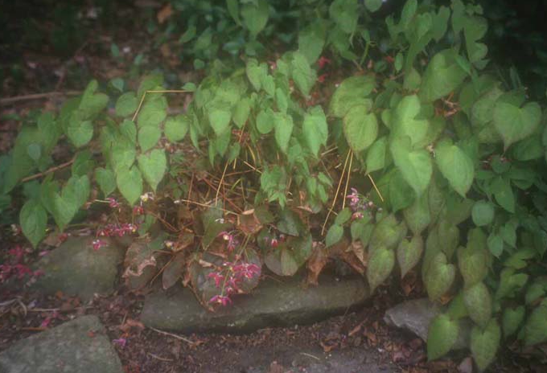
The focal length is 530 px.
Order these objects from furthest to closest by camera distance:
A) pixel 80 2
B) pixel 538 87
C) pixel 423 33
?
pixel 80 2, pixel 538 87, pixel 423 33

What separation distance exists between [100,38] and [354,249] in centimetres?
292

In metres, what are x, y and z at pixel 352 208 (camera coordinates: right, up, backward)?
(0.31, -0.09, -2.08)

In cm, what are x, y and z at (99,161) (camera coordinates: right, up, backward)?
(-89, 13, -273)

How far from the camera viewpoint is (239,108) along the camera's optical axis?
1964 millimetres

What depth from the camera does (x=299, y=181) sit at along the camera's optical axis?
203cm

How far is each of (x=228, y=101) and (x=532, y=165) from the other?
1.13 meters

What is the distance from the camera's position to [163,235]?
221cm

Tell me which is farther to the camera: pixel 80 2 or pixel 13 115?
pixel 80 2

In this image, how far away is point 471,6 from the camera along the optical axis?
210cm

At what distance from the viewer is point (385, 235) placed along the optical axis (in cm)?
198

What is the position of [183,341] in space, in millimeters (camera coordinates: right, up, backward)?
(-367, -628, -2168)

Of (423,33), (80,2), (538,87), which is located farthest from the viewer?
(80,2)

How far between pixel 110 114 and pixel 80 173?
132 centimetres

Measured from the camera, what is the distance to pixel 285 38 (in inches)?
124

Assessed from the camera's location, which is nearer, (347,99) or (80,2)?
(347,99)

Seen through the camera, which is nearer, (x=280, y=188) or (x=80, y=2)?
(x=280, y=188)

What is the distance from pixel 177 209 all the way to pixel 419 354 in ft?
3.73

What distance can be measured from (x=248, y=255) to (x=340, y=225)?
0.39 m

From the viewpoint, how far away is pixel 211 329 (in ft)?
7.20

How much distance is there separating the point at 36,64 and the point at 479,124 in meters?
3.06

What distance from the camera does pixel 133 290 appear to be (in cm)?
223

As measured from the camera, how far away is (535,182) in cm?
191
